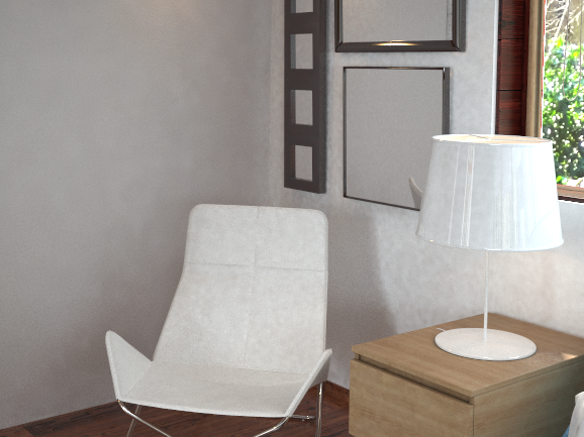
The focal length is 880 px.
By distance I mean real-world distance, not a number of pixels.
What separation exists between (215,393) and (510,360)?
91 cm

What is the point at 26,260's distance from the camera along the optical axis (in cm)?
316

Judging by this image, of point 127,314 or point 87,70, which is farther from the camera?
point 127,314

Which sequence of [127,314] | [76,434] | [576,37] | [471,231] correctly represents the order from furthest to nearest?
1. [127,314]
2. [76,434]
3. [576,37]
4. [471,231]

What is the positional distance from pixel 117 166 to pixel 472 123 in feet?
4.37

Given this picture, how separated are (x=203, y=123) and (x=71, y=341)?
0.98 m

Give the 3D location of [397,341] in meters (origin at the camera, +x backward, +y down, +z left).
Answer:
(-2.58, 0.35, -0.30)

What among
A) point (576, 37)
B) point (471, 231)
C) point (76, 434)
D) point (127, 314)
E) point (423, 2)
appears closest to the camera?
point (471, 231)

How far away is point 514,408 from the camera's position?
2332 millimetres

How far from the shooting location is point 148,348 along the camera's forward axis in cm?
354

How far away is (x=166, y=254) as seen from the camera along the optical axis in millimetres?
3528

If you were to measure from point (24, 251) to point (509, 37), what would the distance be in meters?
1.83

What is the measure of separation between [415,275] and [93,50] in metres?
1.43

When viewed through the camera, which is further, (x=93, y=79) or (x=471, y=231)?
(x=93, y=79)

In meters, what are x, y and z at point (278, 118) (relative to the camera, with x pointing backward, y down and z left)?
(-3.71, -0.42, 0.06)

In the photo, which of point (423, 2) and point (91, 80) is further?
point (91, 80)

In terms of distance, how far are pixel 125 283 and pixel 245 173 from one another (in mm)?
685

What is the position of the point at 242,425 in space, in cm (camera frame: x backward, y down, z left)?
(-329, 74, 18)

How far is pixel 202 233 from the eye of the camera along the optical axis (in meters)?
3.16

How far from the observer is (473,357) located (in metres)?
2.45

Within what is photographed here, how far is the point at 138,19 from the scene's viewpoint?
3292 millimetres

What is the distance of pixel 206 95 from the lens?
139 inches

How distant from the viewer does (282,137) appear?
12.1 ft
